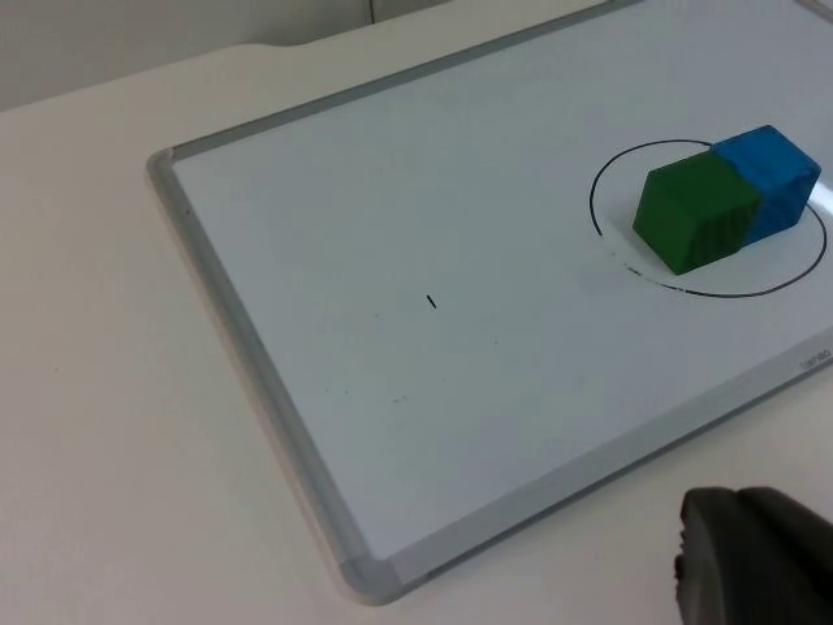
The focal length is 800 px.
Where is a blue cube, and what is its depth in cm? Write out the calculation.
Location: (764, 156)
Edge pixels: (756, 129), (790, 227)
Apparent span = sqrt((790 - 756)**2 + (227 - 129)**2) = 104 px
Physical span ~ 6.9 cm
Distance = focal length * physical span / apparent span = 800 * 6.9 / 104 = 53.1 cm
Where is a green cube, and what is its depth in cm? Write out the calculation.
Location: (698, 207)
Edge pixels: (654, 170), (735, 251)
Apparent span = sqrt((735 - 654)**2 + (251 - 170)**2) = 115 px
Physical span ~ 7.6 cm
Distance = focal length * physical span / apparent span = 800 * 7.6 / 115 = 52.9 cm
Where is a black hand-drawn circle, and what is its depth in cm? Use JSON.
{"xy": [672, 287], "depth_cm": 50.9}
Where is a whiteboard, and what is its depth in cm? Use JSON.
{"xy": [466, 350], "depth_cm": 48.3}
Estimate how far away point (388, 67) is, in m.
0.691
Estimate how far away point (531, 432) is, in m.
0.445
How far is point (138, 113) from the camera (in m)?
0.659
